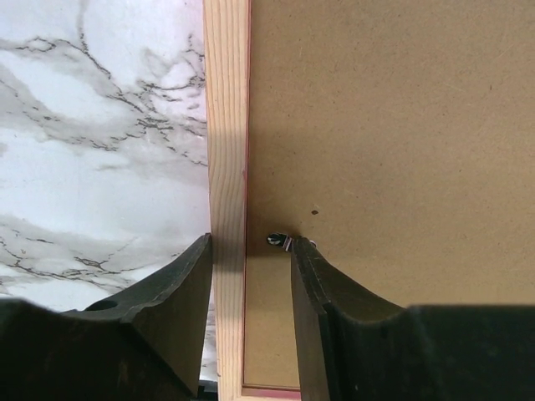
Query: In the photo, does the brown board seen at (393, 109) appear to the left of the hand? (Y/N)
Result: N
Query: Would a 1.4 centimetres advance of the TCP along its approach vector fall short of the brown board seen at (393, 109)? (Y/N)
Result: Y
